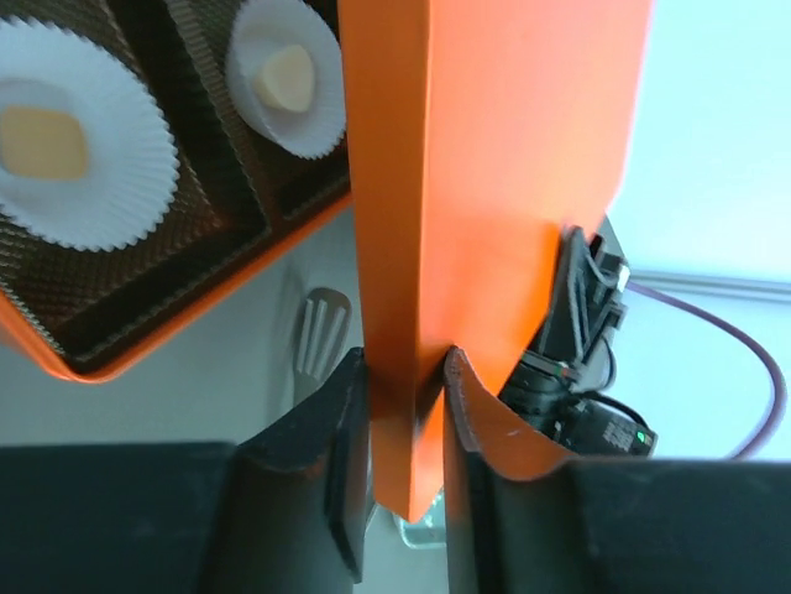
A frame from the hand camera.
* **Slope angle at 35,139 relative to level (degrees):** 5
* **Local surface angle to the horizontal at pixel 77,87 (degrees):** 22
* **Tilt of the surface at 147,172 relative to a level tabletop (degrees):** 27
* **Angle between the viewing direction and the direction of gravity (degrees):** 51
